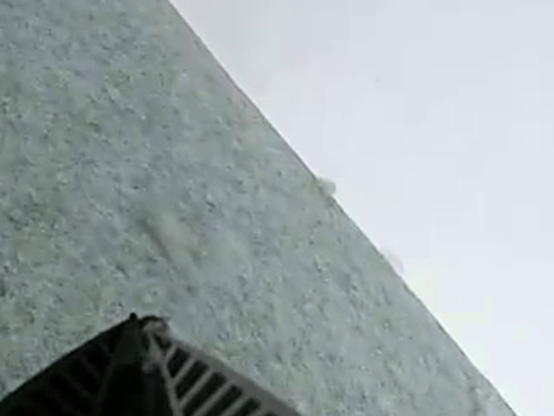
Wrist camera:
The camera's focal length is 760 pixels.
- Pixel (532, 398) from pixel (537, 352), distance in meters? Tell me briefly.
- 0.03 m
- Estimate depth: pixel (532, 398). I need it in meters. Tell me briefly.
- Its depth is about 0.49 m.
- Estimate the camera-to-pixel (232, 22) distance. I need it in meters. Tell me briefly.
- Looks like 0.46 m.
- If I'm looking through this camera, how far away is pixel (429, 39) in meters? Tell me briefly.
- Roughly 0.43 m.
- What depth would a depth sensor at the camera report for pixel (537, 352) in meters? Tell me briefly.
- About 0.48 m.
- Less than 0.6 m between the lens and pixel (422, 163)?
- yep
